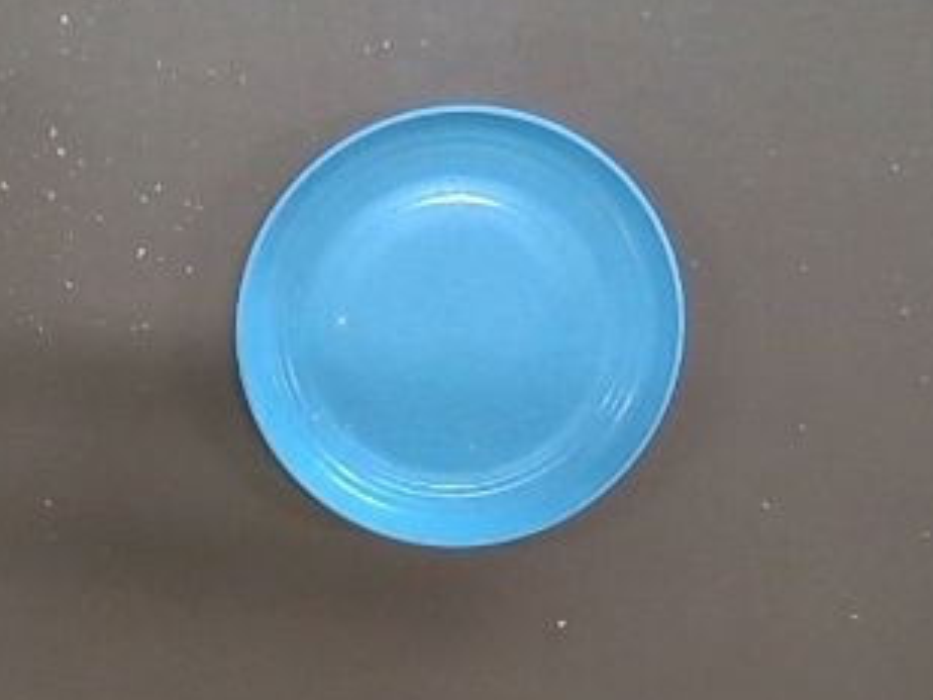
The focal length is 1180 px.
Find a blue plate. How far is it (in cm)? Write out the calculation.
Position in the image: (461, 316)
Edge pixels: (237, 327), (683, 327)
Size in the image = 683 - 237 = 446 px
Physical size: about 19.8 cm
Distance = focal length * physical size / size in the image = 1180 * 19.8 / 446 = 52.4 cm
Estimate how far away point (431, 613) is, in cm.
57.8
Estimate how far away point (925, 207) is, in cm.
53.6
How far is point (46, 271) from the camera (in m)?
0.53
